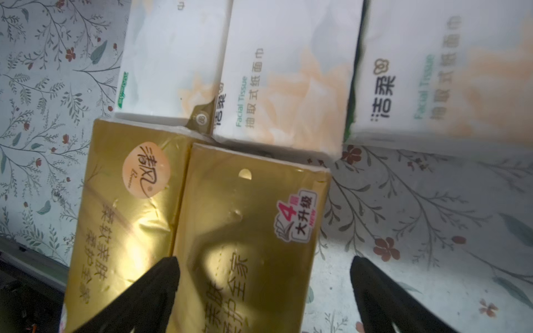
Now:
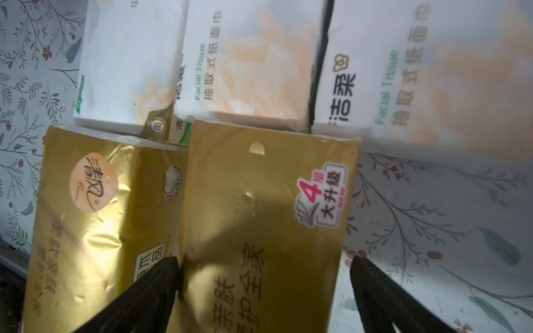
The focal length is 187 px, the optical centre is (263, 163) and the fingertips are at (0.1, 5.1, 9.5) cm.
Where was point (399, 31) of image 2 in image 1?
[433, 39]
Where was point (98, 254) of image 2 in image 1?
[150, 239]
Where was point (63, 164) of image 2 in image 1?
[114, 154]
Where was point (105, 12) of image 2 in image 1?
[151, 14]
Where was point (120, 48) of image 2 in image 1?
[166, 47]
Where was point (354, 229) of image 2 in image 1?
[381, 217]
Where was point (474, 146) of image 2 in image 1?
[505, 134]
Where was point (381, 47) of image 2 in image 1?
[418, 53]
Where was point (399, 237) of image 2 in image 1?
[424, 224]
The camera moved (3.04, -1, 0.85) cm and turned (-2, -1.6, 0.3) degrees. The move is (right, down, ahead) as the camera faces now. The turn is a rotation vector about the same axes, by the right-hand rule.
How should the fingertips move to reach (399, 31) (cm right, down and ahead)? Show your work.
In image 1: (433, 39)
Lens distortion: small
Corrected for the turn = (433, 39) rotated by (2, 1.6, -0.3) degrees = (447, 25)
Parallax in x = 447 - 399 = 48 px
Pixels from centre = 447 - 263 = 184 px
Depth = (focal length * move right - pixels from centre * move ahead) / parallax = (187 * 3.04 - 184 * 0.85) / 48 = (568.48 - 156.4) / 48 = 412.08 / 48 = 8.6 cm
Right of the camera ≈ 6.3 cm
Down from the camera ≈ -5.7 cm
From the fingertips = (right, down, depth) - fingertips = (6.3, -5.7, 8.6) - (0.1, 5.1, 9.5) = (6.2, -10.8, -0.9) cm
Between the fingers? no
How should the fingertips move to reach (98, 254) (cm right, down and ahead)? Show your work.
In image 1: (150, 239)
Lens distortion: small
Corrected for the turn = (150, 239) rotated by (2, 1.6, -0.3) degrees = (159, 231)
Parallax in x = 159 - 98 = 61 px
Pixels from centre = 159 - 263 = -104 px
Depth = (focal length * move right - pixels from centre * move ahead) / parallax = (187 * 3.04 - (-104) * 0.85) / 61 = (568.48 - (-88.4)) / 61 = 656.88 / 61 = 10.8 cm
Right of the camera ≈ -9.6 cm
Down from the camera ≈ 4.9 cm
From the fingertips = (right, down, depth) - fingertips = (-9.6, 4.9, 10.8) - (0.1, 5.1, 9.5) = (-9.7, -0.2, 1.3) cm
Between the fingers? no
